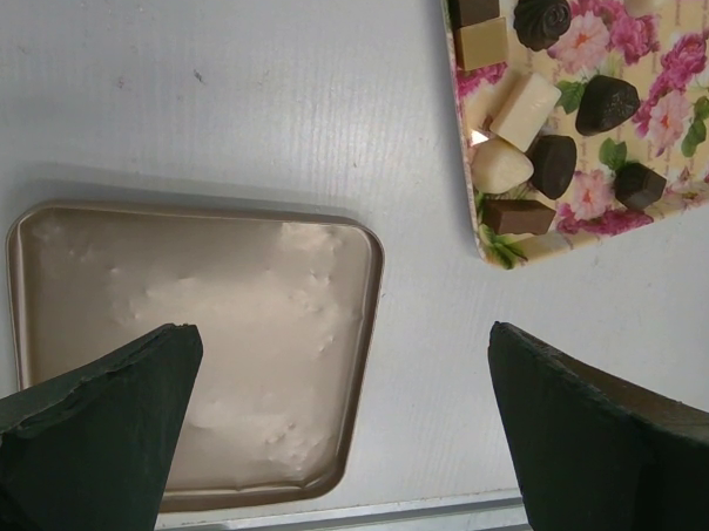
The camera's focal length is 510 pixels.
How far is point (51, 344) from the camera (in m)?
0.259
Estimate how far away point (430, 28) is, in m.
0.259
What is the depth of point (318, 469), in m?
0.334
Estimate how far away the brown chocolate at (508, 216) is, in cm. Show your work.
True size ≈ 4.1 cm
Edges: (483, 216), (553, 216)
Size in the image = 553 − 483 = 70 px
Distance = focal length × true size ÷ size in the image = 510 × 4.1 ÷ 70 = 29.9 cm
